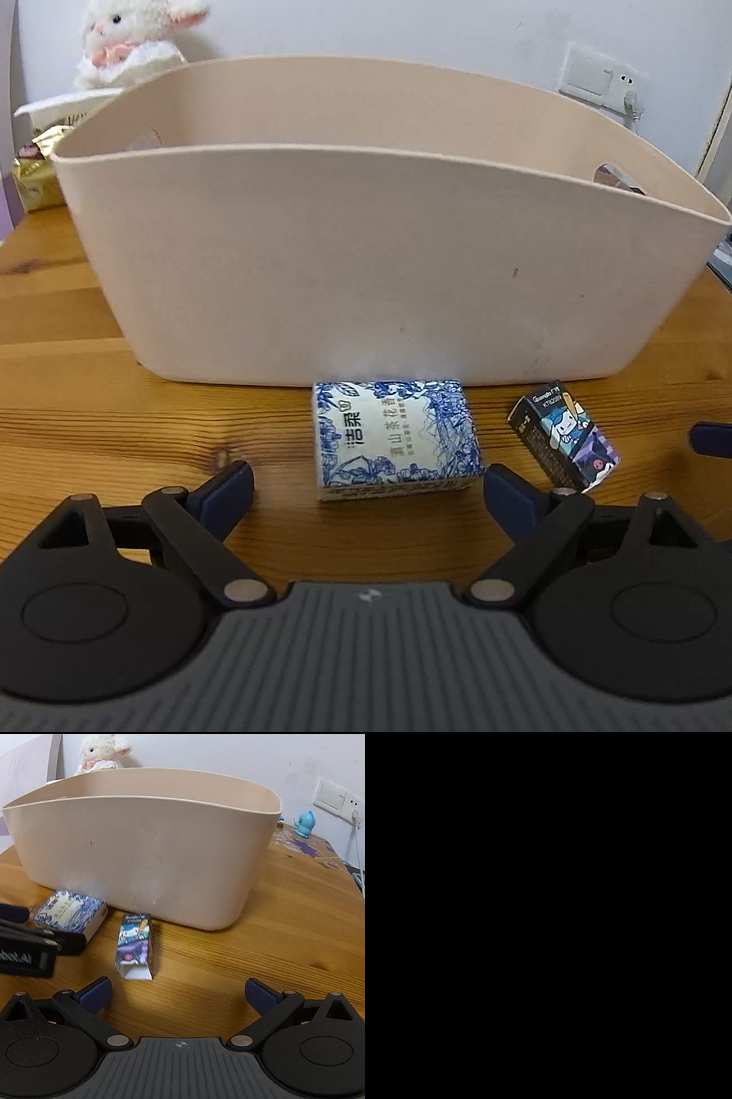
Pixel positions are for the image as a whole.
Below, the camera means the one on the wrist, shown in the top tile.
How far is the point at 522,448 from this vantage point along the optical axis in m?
0.180

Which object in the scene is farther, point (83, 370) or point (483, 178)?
point (83, 370)

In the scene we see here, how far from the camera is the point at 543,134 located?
265mm

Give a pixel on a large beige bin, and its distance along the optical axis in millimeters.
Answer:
(381, 248), 120 millimeters

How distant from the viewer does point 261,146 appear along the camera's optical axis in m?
0.092

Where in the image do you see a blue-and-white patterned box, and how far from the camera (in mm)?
(396, 440), 155 mm

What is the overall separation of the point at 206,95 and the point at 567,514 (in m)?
0.297

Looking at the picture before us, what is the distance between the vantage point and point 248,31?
386 mm

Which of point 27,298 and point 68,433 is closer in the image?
point 68,433

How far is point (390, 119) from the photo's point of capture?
0.857ft

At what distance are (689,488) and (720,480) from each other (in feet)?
0.111

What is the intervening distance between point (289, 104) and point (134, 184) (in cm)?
19.7

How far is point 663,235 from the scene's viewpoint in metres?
0.120

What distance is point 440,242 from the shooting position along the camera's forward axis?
0.119 m

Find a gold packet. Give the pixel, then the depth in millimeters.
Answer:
[40,168], 267 millimeters

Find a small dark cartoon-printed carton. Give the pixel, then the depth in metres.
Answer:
[565,444], 0.158 metres

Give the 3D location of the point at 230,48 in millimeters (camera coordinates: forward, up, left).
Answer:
(398, 401, 173)

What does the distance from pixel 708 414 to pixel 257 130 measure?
364mm

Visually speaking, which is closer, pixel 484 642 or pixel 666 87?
pixel 484 642

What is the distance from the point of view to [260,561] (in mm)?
140

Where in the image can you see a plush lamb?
[132, 40]

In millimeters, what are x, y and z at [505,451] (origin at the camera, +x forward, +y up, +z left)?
(179, -38, -62)
